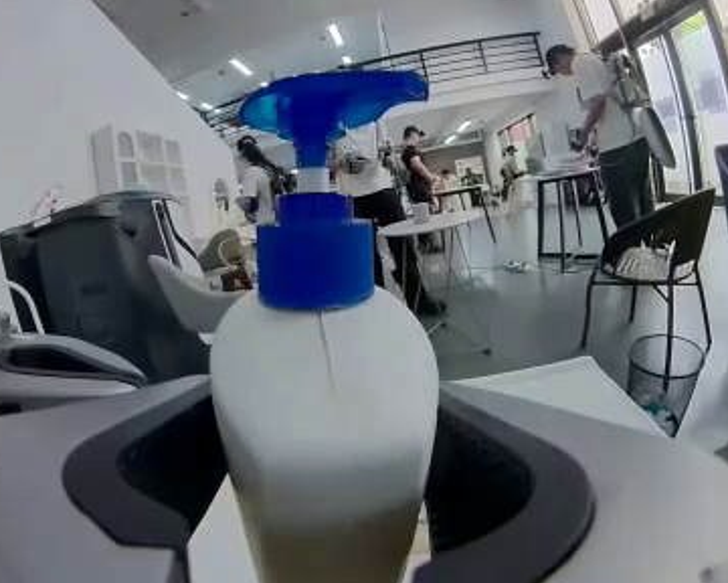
Query: How far away does the spot at pixel 551,258 sit from the point where this was shot?
Result: 2.50 m.
Query: Camera distance of the bottle located at 326,415?
Result: 0.07 m.
Query: Check whether the spot at pixel 508,102 lies at a greater depth than the spot at pixel 134,225. Reply YES or NO.
Result: YES.
Query: Depth of the spot at pixel 116,75 from the viewer?
Result: 1.92 m.
Query: Estimate how far from the lens the spot at pixel 506,69 is.
Result: 4.71 m.
Query: Where along the depth axis is the spot at pixel 158,150, counting from the camera?
Result: 2.42 m.
Query: How far from the camera would you say the spot at pixel 316,11 is?
Result: 4.46 m.
